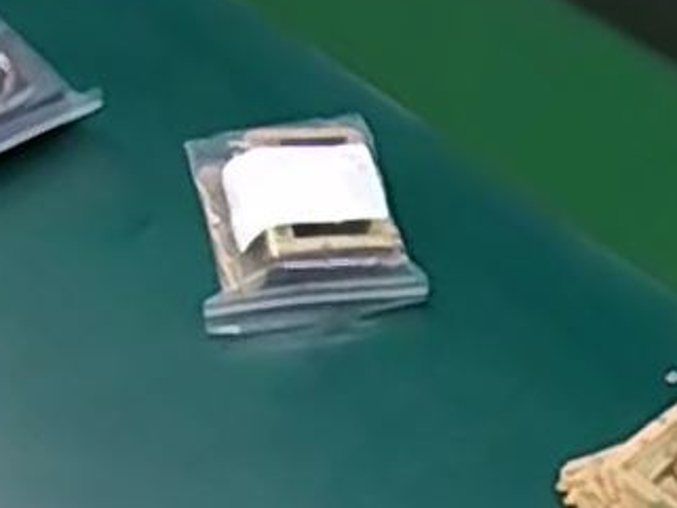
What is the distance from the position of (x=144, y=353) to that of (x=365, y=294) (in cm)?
9.4

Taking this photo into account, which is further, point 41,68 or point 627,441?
point 41,68

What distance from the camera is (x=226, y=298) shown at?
0.56m

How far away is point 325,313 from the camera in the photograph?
0.57 meters

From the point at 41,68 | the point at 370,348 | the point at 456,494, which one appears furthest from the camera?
the point at 41,68

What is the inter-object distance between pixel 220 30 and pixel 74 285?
162 mm

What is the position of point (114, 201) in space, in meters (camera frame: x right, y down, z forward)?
(-0.099, -0.023, 0.621)

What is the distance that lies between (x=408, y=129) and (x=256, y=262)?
11.6 centimetres

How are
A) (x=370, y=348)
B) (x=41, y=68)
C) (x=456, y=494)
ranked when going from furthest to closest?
1. (x=41, y=68)
2. (x=370, y=348)
3. (x=456, y=494)

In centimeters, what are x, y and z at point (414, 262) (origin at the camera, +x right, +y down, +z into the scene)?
(3.1, 0.3, 57.0)

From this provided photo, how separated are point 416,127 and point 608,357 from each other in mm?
153

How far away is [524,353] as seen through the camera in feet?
1.83

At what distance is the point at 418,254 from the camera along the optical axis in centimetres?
58.7

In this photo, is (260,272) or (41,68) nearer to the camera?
(260,272)

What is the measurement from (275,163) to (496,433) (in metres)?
0.15

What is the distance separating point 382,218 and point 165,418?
4.73 inches

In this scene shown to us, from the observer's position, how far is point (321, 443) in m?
0.54

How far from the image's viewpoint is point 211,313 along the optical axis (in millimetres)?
562

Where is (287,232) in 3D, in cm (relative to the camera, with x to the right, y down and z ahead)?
(-2.0, -0.8, 56.4)

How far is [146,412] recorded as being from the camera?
557mm

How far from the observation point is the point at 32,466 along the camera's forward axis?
0.53 metres

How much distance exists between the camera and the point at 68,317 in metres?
0.58
